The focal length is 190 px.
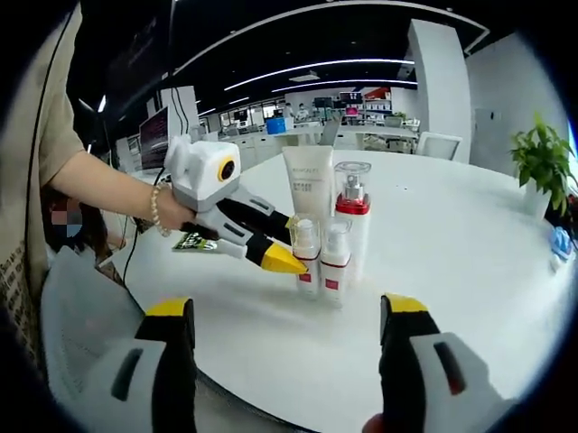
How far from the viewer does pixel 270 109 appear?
510.6 centimetres

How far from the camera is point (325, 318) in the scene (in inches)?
8.16

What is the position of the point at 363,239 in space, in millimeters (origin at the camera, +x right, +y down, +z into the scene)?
(88, 27, 205)

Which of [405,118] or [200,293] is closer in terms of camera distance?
[200,293]

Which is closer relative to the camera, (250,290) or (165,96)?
(250,290)

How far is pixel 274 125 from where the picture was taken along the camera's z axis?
2626 millimetres

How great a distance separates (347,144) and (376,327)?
7.475ft

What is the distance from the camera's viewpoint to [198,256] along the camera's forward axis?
35.5cm

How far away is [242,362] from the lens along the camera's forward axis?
0.543 feet

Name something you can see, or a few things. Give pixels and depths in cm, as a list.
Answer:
- small bottle [306, 257]: 19.6 cm
- tube [307, 188]: 21.4 cm
- pump bottle [352, 212]: 19.1 cm

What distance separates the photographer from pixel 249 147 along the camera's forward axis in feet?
9.205

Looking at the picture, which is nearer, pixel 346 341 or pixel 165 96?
pixel 346 341

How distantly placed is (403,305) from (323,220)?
0.149 meters

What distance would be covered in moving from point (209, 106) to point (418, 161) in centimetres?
598.2

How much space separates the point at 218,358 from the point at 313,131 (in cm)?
281.9

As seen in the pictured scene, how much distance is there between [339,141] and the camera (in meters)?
2.101

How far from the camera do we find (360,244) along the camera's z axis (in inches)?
8.17

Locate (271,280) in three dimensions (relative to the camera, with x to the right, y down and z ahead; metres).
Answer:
(-0.024, 0.099, 0.280)
